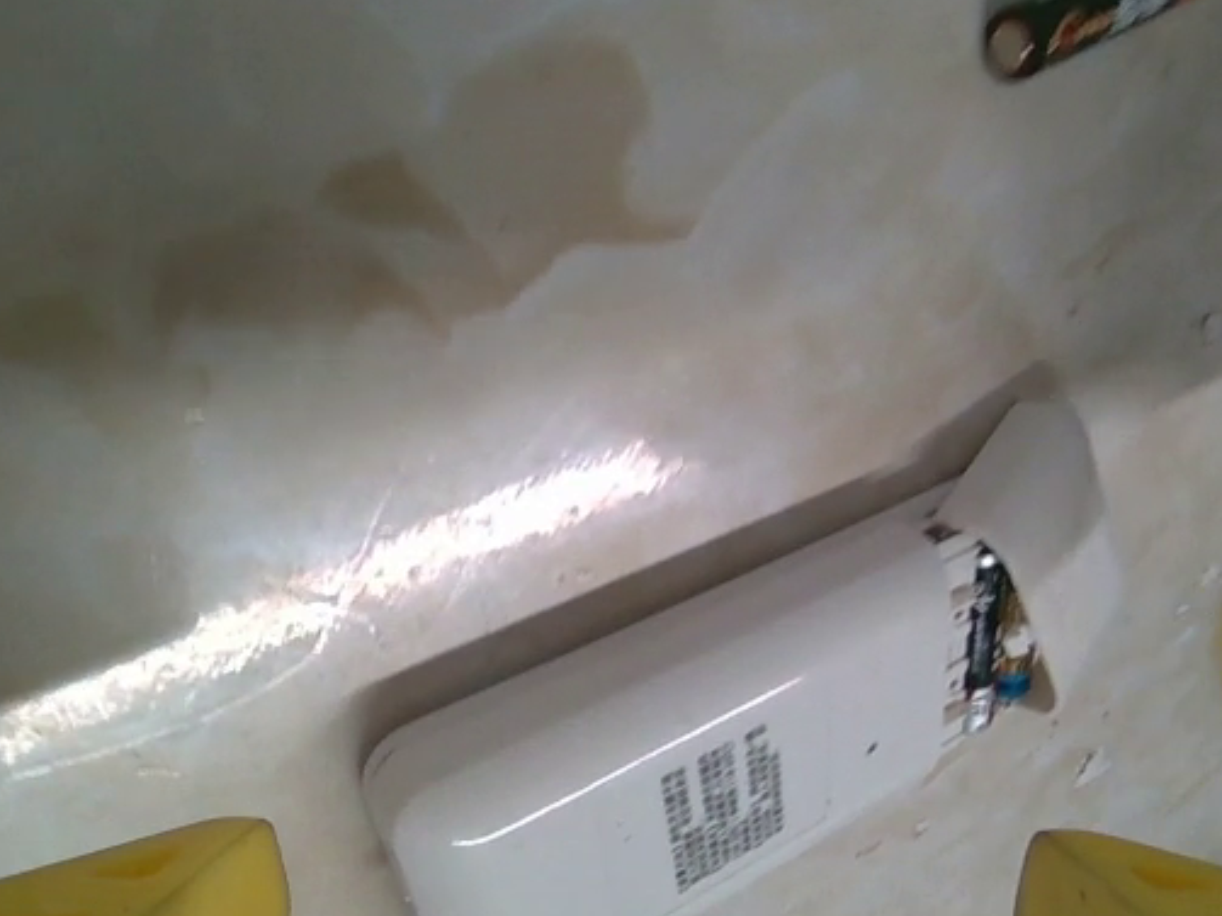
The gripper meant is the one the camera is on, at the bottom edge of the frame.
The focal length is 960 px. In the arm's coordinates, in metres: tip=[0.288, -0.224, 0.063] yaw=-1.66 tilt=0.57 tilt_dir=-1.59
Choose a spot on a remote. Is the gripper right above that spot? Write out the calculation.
Remote: at (686, 783)
Spot straight below the gripper: (459, 649)
Error right in the picture ~ 0.026 m
Error up in the picture ~ -0.022 m
Picture right, in the arm's axes = (cos(yaw), sin(yaw)) = (cos(-1.66), sin(-1.66)) = (-0.089, -0.996)
Picture up, in the arm's axes = (-sin(yaw), cos(yaw)) = (0.996, -0.089)
Move = error right * picture right + error up * picture up = 0.026 * (-0.089, -0.996) + (-0.022) * (0.996, -0.089) = (-0.024, -0.024) m
Goal = tip + move = (0.288, -0.224) + (-0.024, -0.024) = (0.264, -0.248) m
Length of the move = sqrt((-0.024)**2 + (-0.024)**2) = 0.034 m
Lined up (within 0.02 m)? 0.034 >= 0.02, so no
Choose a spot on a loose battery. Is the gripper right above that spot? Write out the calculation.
Loose battery: at (1106, 3)
Spot straight below the gripper: (459, 649)
Error right in the picture ~ 0.097 m
Error up in the picture ~ 0.082 m
Picture right, in the arm's axes = (cos(yaw), sin(yaw)) = (cos(-1.66), sin(-1.66)) = (-0.089, -0.996)
Picture up, in the arm's axes = (-sin(yaw), cos(yaw)) = (0.996, -0.089)
Move = error right * picture right + error up * picture up = 0.097 * (-0.089, -0.996) + 0.082 * (0.996, -0.089) = (0.073, -0.104) m
Goal = tip + move = (0.288, -0.224) + (0.073, -0.104) = (0.361, -0.328) m
Length of the move = sqrt(0.073**2 + (-0.104)**2) = 0.127 m
Lined up (within 0.02 m)? 0.127 >= 0.02, so no
